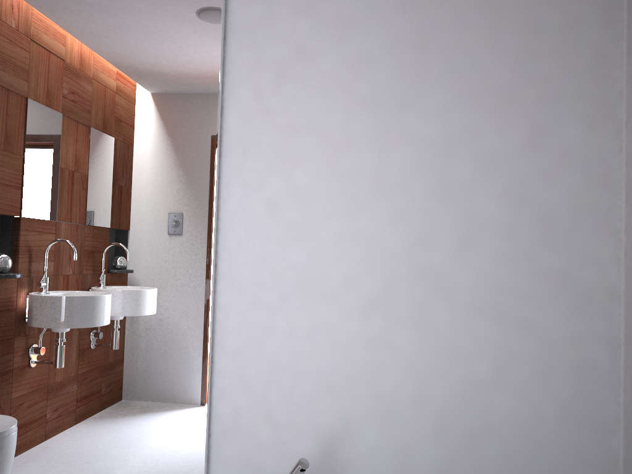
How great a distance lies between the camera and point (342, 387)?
144cm

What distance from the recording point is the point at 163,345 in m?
1.48

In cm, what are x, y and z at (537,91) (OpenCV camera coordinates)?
(57, -38, 141)

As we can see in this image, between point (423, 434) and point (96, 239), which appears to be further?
point (96, 239)

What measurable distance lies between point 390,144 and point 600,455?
37.1 inches

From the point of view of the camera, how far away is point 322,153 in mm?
1473

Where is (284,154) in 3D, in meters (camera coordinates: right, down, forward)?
(-0.08, -0.22, 1.49)

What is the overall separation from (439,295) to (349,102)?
22.3 inches

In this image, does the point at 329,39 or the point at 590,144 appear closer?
the point at 590,144

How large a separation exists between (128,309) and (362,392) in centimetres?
67

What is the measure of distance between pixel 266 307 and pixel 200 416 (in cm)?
34

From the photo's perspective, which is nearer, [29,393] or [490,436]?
[490,436]

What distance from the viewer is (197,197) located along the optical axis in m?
1.49

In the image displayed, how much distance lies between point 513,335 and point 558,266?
209mm

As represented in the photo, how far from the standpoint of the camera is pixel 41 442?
1.51 meters

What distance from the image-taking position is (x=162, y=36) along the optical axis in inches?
59.9

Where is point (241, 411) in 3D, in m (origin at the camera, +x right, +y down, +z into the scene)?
(-0.20, 0.47, 1.47)

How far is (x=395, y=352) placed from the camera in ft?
4.69

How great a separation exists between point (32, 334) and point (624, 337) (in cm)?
156

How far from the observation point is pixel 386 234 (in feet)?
4.74

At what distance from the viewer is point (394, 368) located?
1.43 m
